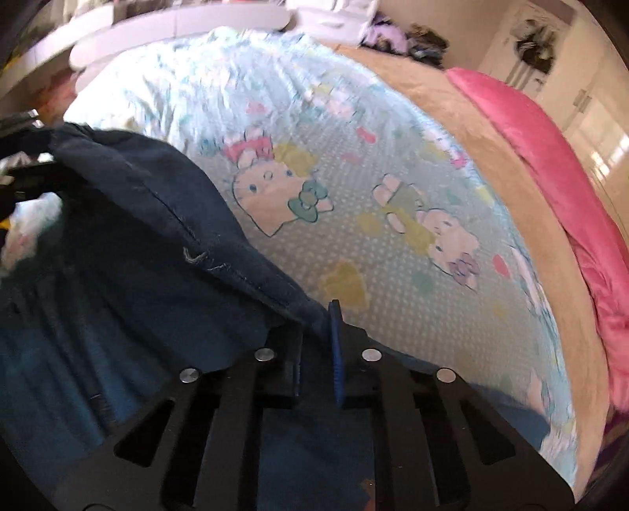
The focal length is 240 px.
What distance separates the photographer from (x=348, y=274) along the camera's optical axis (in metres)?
0.159

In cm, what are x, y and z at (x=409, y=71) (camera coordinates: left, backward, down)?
(-29.5, -56.1, -55.9)

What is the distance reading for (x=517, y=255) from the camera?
0.707 feet

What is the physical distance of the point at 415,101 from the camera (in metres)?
0.390

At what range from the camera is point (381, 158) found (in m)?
0.237

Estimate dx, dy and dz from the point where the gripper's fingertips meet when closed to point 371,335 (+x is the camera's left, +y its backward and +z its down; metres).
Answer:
(-0.034, -0.011, 0.016)

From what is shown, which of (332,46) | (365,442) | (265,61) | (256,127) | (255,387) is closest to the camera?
(255,387)

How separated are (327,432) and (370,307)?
8.2 cm

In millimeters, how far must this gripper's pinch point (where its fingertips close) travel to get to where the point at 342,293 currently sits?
30

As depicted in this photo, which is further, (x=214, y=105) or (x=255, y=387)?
(x=214, y=105)

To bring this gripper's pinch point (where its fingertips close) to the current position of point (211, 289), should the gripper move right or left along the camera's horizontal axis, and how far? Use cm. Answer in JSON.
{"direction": "left", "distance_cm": 5.6}

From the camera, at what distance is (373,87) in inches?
14.07

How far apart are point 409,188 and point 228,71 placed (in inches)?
12.89

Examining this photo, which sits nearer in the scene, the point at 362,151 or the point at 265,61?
the point at 362,151

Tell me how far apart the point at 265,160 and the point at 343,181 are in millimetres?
70

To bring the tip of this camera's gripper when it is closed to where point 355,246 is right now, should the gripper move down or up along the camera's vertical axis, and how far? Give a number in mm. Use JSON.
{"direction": "up", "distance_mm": 40}

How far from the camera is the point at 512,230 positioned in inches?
9.22

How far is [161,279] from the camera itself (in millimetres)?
115

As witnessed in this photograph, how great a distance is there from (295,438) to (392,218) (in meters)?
0.175

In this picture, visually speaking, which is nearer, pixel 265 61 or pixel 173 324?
pixel 173 324

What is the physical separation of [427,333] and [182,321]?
15.5 centimetres

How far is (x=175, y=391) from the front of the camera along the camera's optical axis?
5.5 centimetres

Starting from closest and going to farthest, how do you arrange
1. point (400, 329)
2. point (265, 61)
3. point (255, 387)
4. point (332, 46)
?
point (255, 387), point (400, 329), point (265, 61), point (332, 46)

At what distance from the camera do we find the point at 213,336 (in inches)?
4.53

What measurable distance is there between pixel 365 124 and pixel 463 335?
10.10 inches

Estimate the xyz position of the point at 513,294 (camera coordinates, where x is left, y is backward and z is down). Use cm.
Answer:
(-20.4, -18.4, 4.5)

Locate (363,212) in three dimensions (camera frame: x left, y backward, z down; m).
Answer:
(-0.040, -0.191, -0.031)
